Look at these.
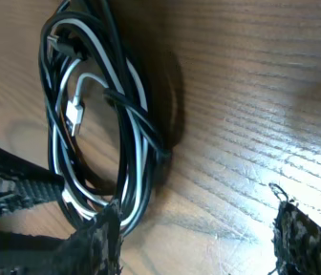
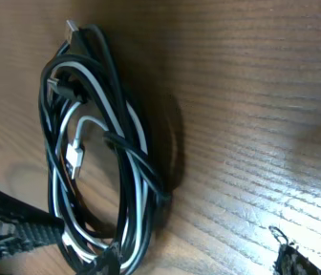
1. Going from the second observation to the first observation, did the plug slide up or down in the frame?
Up
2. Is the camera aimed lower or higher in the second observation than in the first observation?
Higher
